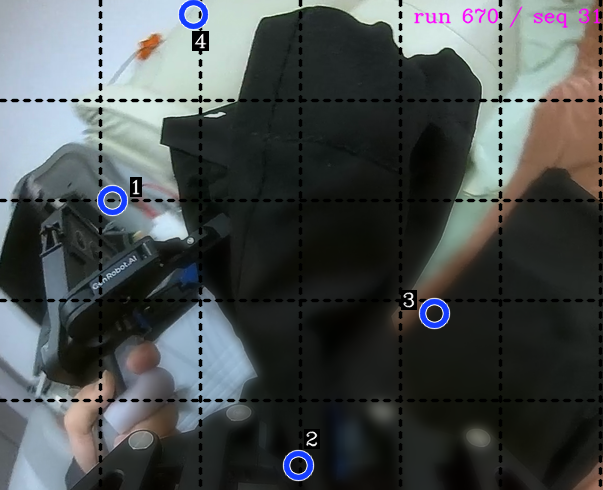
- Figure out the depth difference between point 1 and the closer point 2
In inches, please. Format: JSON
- {"estimate_in": 22.7}
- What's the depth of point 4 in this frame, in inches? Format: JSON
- {"estimate_in": 19.4}
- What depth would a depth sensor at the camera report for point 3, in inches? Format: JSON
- {"estimate_in": 11.7}
